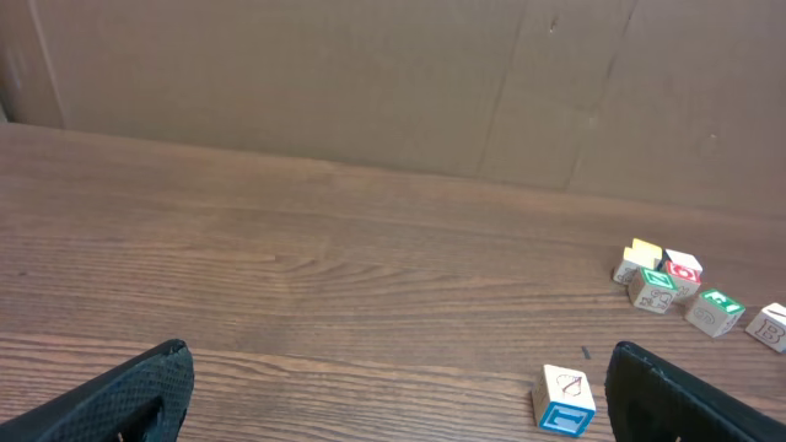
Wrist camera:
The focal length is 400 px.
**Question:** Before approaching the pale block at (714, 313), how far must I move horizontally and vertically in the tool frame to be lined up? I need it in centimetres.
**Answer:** Right by 30.4 cm; down by 17.1 cm.

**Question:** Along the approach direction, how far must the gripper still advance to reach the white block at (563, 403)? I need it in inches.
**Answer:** 4.3 in.

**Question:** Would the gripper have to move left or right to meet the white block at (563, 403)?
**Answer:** Right.

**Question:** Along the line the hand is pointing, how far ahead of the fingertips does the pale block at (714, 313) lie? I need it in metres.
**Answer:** 0.229 m.

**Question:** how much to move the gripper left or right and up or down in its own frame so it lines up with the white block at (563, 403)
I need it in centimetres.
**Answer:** Right by 11.0 cm; down by 14.7 cm.

